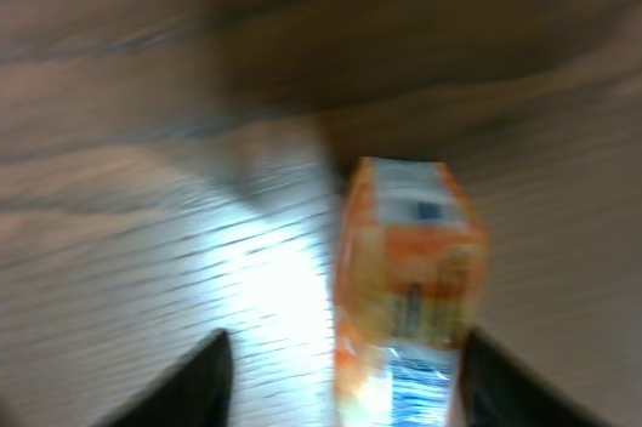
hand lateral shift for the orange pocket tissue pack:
right 1.7 cm
